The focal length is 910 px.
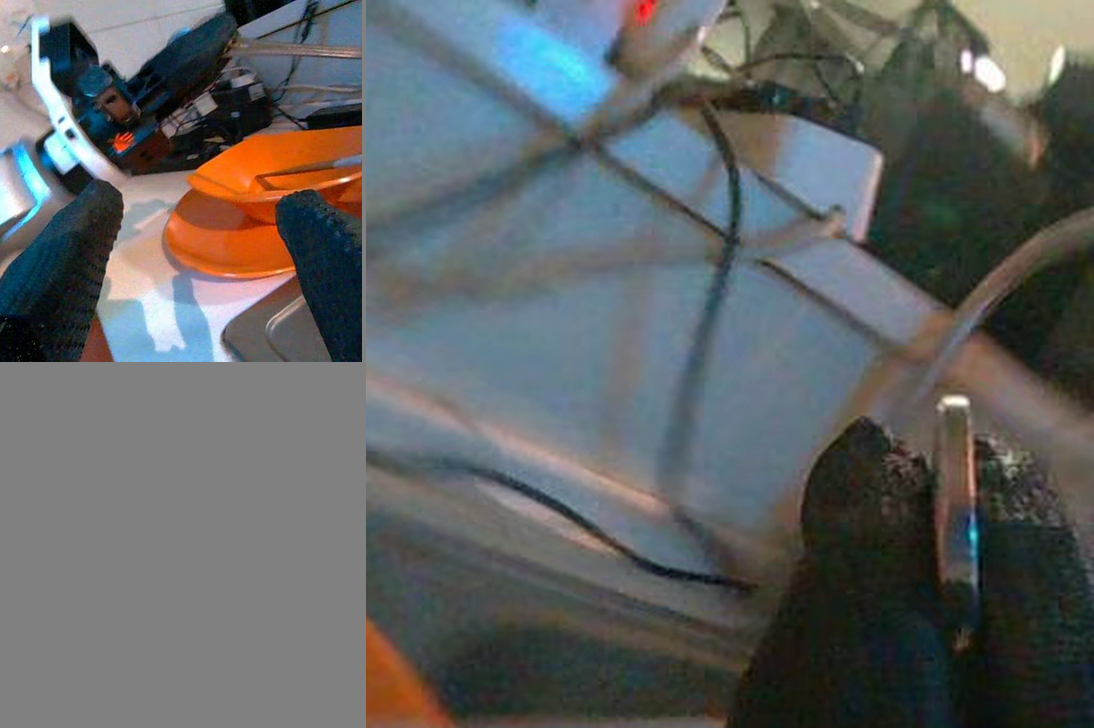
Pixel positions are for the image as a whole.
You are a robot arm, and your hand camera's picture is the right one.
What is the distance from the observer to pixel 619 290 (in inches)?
20.27

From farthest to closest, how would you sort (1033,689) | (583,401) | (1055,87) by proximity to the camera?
(1055,87)
(583,401)
(1033,689)

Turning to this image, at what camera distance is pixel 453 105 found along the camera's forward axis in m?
0.447

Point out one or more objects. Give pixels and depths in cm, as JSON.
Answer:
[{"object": "thin metal utensil", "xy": [955, 516], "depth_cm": 7.2}]

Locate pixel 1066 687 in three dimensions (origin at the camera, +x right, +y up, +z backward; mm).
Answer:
(23, -22, -57)

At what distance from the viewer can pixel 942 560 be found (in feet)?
0.226

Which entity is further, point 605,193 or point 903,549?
point 605,193

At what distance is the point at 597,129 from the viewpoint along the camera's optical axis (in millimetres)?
466

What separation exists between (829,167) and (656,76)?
101 mm

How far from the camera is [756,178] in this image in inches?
19.29

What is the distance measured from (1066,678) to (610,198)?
0.455 metres

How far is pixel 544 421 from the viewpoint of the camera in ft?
1.715

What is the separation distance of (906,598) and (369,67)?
431mm

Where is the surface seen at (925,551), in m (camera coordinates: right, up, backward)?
(0.016, -0.015, -0.071)

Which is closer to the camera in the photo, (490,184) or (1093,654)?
(1093,654)

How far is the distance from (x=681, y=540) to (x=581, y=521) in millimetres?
63

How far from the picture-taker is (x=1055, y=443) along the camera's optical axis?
60.9cm

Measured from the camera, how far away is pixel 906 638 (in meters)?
0.063
